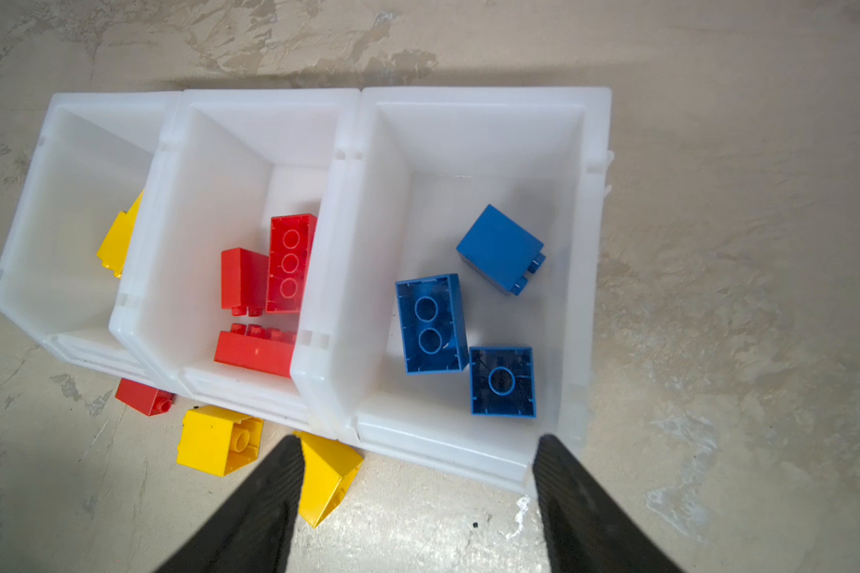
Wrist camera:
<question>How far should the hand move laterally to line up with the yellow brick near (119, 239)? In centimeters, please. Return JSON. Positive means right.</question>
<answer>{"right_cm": -23.9}</answer>
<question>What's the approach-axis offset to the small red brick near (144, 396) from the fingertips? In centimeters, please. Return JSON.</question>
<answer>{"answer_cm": 12.8}</answer>
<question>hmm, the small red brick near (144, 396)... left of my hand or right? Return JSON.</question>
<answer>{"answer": "left"}</answer>
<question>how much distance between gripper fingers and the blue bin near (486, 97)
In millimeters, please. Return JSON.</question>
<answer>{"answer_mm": 146}</answer>
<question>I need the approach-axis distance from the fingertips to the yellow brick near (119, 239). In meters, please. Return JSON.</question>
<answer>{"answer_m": 0.186}</answer>
